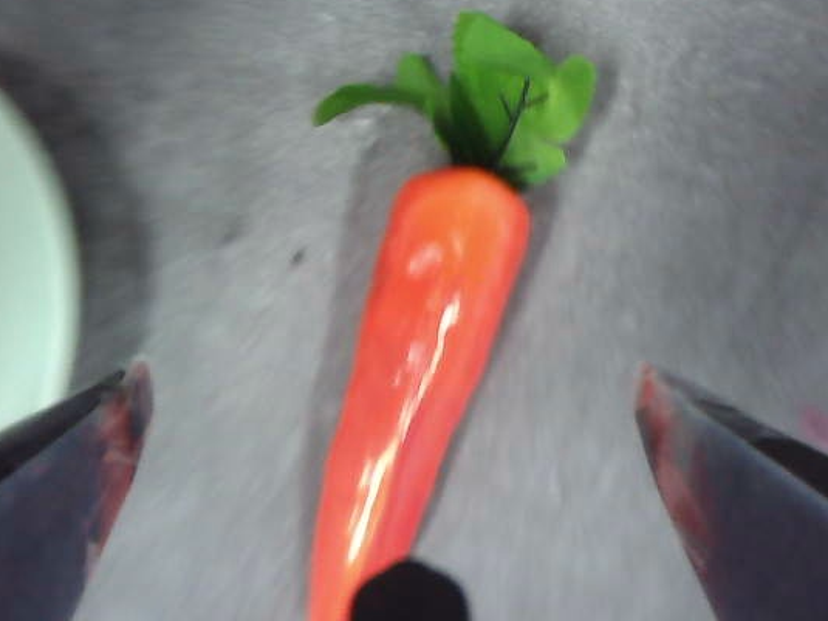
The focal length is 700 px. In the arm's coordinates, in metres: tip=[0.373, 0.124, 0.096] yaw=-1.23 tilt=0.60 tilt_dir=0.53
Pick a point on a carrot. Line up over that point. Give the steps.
Carrot: pixel (424, 344)
Where the gripper would land: (420, 387)
Error right in the image: about 0.002 m
Error up in the image: about 0.011 m
Image right, in the arm's axes = (cos(yaw), sin(yaw)) = (cos(-1.23), sin(-1.23)) = (0.334, -0.942)
Image up, in the arm's axes = (-sin(yaw), cos(yaw)) = (0.942, 0.334)
Move = error right * image right + error up * image up = 0.002 * (0.334, -0.942) + 0.011 * (0.942, 0.334) = (0.011, 0.002) m
Target = tip + move = (0.373, 0.124) + (0.011, 0.002) = (0.384, 0.126) m
Length of the move = sqrt(0.011^2 + 0.002^2) = 0.011 m
Lined up before moving (within 0.02 m)? 0.011 < 0.02, so yes
